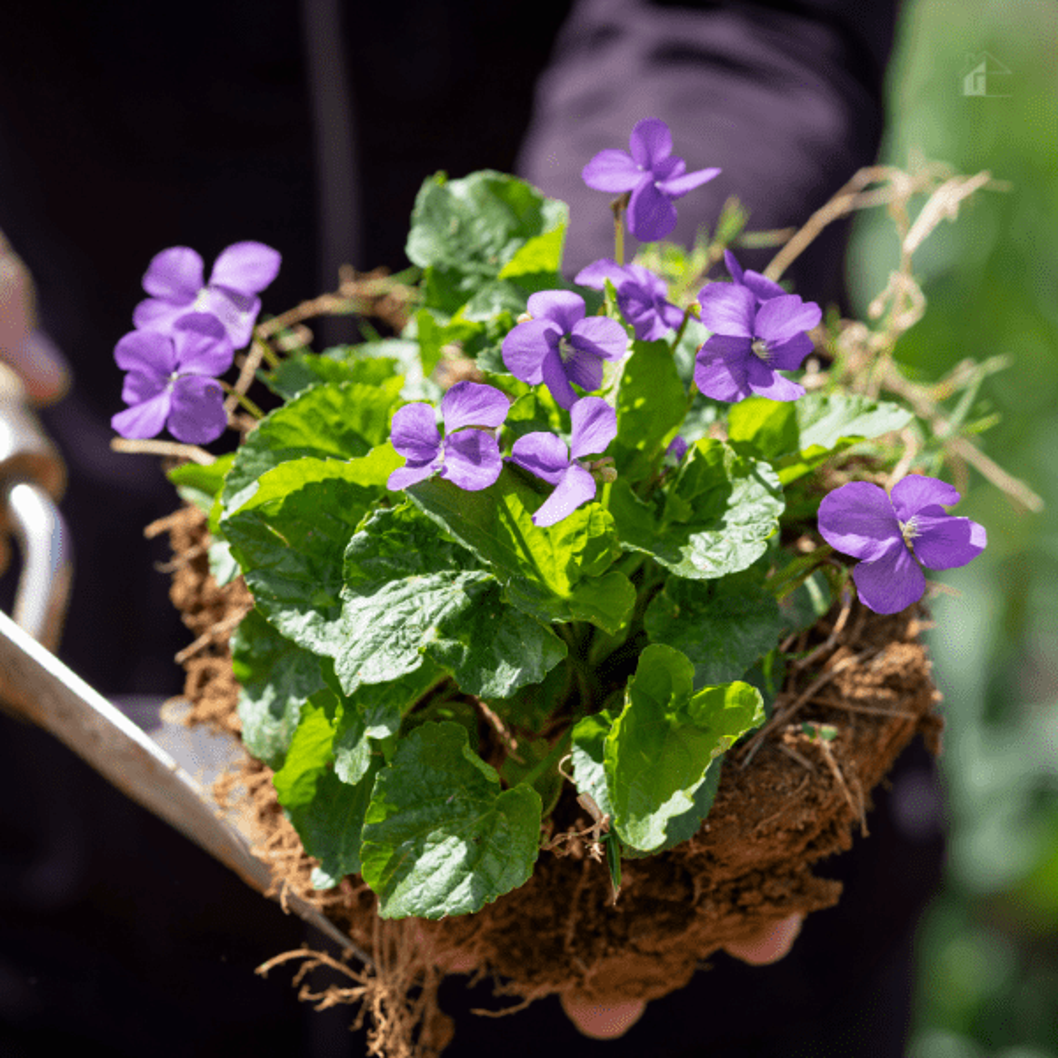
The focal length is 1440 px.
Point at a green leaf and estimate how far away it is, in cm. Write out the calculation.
Location: (432, 612)
Opposite edges: (346, 566), (545, 672)
Size in the image = √((545 - 346)² + (672 - 566)²) = 225 px
Physical size ≈ 3.9 cm
Depth = focal length · physical size / size in the image = 1440 · 3.9 / 225 = 25.0 cm
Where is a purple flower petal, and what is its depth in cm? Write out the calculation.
Location: (947, 542)
Opposite edges: (912, 540), (986, 542)
Size in the image = √((986 - 912)² + (542 - 540)²) = 74 px
Physical size ≈ 1.2 cm
Depth = focal length · physical size / size in the image = 1440 · 1.2 / 74 = 23.4 cm
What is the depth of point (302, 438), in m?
0.277
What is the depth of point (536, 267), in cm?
29.6
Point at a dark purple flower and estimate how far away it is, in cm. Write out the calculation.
Location: (898, 536)
Opposite edges: (820, 531), (984, 543)
Size in the image = √((984 - 820)² + (543 - 531)²) = 164 px
Physical size ≈ 2.7 cm
Depth = focal length · physical size / size in the image = 1440 · 2.7 / 164 = 23.7 cm
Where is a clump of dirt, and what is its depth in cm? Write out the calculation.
Location: (660, 889)
Opposite edges: (263, 826), (935, 752)
Size in the image = √((935 - 263)² + (826 - 752)²) = 676 px
Physical size ≈ 13.7 cm
Depth = focal length · physical size / size in the image = 1440 · 13.7 / 676 = 29.2 cm
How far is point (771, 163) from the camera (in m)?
0.401
